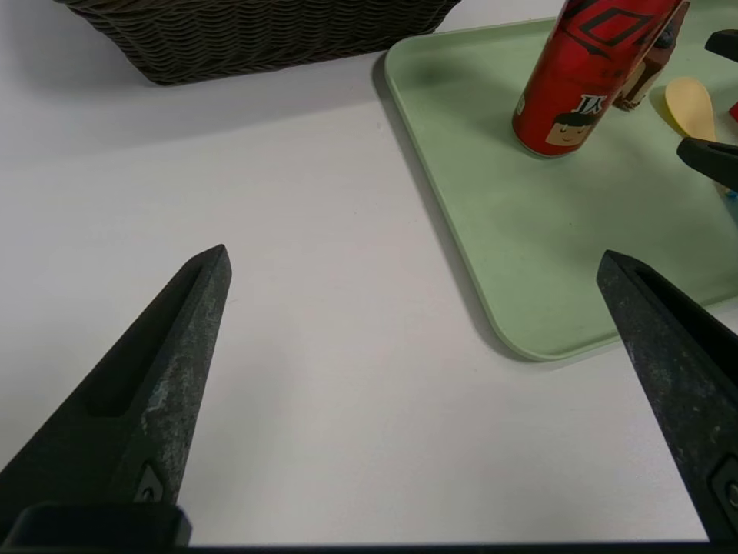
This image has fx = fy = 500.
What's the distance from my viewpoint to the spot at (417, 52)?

391 millimetres

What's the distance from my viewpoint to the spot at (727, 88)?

414 millimetres

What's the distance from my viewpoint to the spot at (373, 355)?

290 millimetres

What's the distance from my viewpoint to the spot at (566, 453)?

277 millimetres

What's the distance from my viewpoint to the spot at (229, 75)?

369 millimetres

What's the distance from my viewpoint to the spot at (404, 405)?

280 millimetres

